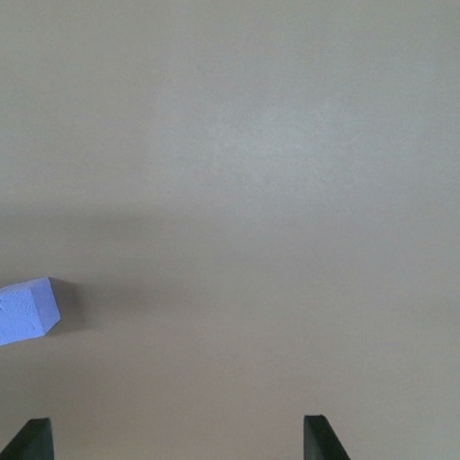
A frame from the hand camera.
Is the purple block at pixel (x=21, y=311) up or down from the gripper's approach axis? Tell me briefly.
Move down.
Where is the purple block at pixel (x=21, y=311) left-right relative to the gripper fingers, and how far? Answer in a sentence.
I need to move sideways to line up with the purple block at pixel (x=21, y=311), and the move is 203 millimetres left.
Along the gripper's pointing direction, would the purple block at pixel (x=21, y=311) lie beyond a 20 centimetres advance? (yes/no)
yes
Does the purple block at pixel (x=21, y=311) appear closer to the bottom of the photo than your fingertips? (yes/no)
No.
